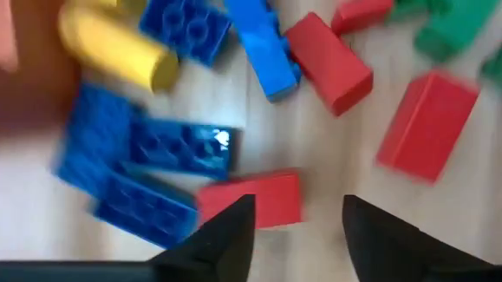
A person faces the camera. To push the blue brick @ (179,147) toward the red block @ (337,72), which way should they slide it, their left or right? Left.
Sweeping right in the camera image, does the gripper travel away from or toward the yellow block @ (108,44)? Away from.
For a loop over y counting up from 0 in top-left-origin pixel coordinates, which is reached first, the red block @ (337,72) or the blue block @ (154,213)? The red block.
A lid slides in horizontally and hides the blue block @ (154,213) only after hiding the red block @ (337,72). From which side of the image does it enter: left or right? Right.
To move the yellow block @ (108,44) toward the middle of the image, do I slide it right or left? Right.
